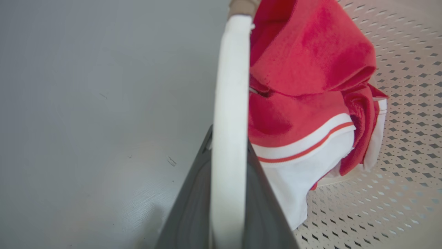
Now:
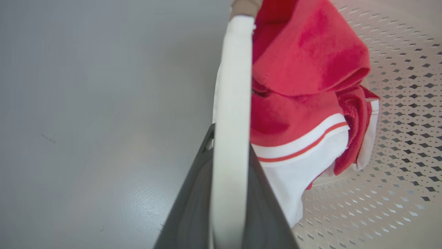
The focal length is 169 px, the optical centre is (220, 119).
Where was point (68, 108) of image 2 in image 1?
[118, 86]
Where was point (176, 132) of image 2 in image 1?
[176, 102]
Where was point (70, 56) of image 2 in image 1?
[121, 60]
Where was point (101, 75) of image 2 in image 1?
[136, 70]
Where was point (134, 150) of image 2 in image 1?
[152, 111]
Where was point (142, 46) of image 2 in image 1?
[158, 55]
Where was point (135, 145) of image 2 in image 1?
[153, 108]
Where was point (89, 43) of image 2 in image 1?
[131, 54]
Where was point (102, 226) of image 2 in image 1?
[131, 156]
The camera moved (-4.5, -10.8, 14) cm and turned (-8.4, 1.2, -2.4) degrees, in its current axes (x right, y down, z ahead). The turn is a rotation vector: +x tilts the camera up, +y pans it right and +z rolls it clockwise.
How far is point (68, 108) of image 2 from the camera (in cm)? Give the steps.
Match in image 1: (118, 86)
Lens distortion: too large to triangulate
Estimated depth: about 17.1 cm
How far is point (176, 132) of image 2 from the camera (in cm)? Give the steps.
Match in image 1: (176, 102)
Lens distortion: small
With the camera's turn undone = (176, 102) rotated by (8.4, -1.2, 2.4) degrees = (172, 74)
Disparity in y = 74 - 132 = -58 px
Pixels from centre = 74 - 119 = -45 px
Depth = (focal length * move down - pixels from centre * move ahead) / disparity = (169 * (-10.8) - (-45) * 14) / (-58) = (-1825.2 - (-630)) / (-58) = -1195.2 / (-58) = 20.6 cm
